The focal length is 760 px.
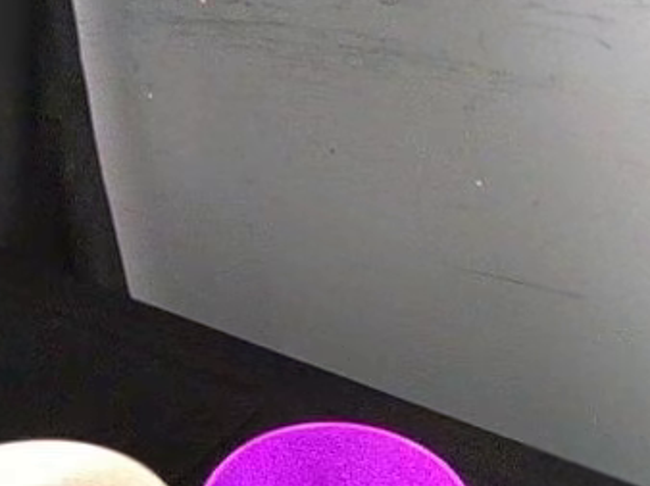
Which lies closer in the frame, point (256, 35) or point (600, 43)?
point (600, 43)

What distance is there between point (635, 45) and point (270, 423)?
0.415m

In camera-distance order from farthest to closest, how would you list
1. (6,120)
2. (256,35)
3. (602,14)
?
(6,120) > (256,35) > (602,14)

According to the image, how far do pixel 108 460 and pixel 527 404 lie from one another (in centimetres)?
56.4

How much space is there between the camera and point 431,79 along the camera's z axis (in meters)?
0.709

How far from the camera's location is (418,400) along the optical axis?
33.36 inches

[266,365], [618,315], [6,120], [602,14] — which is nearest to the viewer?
[266,365]

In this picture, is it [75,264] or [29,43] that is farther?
[75,264]

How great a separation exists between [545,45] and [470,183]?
140mm

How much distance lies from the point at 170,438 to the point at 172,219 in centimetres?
54.7

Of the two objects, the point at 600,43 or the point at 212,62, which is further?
the point at 212,62

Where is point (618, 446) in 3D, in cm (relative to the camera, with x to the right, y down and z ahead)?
(28.4, 19.9, 74.2)

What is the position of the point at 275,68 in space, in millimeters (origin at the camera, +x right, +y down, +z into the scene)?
(-52, -180, 791)

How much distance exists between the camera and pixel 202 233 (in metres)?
0.929

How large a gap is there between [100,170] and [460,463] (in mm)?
594

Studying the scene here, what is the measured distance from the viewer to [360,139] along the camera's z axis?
0.769 meters

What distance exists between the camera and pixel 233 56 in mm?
814

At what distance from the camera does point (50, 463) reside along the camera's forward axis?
30.4 cm

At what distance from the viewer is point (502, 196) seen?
71.3 centimetres

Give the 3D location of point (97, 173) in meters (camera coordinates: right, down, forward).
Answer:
(-0.262, -0.079, 0.861)

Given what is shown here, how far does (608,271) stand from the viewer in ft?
2.249

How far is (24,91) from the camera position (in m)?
0.842

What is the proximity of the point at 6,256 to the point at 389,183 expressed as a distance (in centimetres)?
37.0
